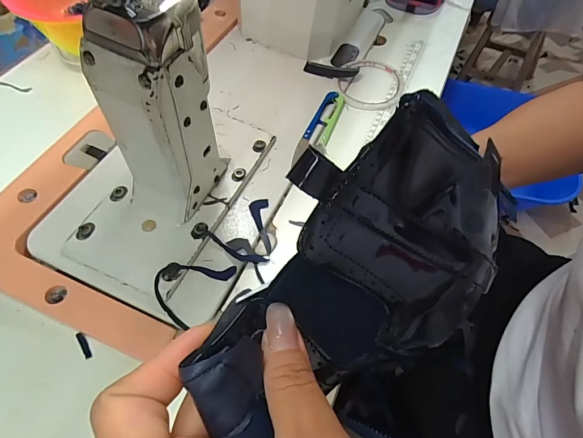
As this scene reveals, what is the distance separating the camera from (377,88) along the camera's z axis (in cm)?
44.1

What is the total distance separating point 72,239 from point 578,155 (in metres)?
0.450

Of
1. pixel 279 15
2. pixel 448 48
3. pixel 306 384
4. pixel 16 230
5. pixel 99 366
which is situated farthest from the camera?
pixel 448 48

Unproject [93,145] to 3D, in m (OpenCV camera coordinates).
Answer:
(-0.197, -0.073, 0.374)

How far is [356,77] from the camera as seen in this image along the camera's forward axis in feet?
1.482

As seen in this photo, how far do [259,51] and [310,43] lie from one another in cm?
7.0

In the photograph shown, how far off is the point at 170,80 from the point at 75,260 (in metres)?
0.182

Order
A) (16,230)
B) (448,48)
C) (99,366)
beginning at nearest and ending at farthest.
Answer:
(99,366), (16,230), (448,48)

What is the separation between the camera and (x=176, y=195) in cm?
30.8

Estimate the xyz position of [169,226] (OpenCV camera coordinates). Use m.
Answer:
(-0.108, 0.006, 0.327)

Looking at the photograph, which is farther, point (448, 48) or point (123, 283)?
point (448, 48)

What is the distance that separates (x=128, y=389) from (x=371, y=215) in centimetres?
10.8

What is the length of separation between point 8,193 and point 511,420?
0.479m

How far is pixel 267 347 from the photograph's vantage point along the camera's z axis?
14.5 cm

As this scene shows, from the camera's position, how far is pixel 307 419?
0.385ft

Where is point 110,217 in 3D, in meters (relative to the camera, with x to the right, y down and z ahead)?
(-0.159, -0.002, 0.329)

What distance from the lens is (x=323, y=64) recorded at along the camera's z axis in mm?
465

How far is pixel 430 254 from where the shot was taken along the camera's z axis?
0.151 metres

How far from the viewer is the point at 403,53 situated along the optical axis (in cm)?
48.2

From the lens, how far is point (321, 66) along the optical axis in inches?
18.13

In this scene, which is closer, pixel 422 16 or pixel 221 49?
pixel 221 49

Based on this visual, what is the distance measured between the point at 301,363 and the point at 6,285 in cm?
28.4

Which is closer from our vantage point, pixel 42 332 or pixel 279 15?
pixel 42 332
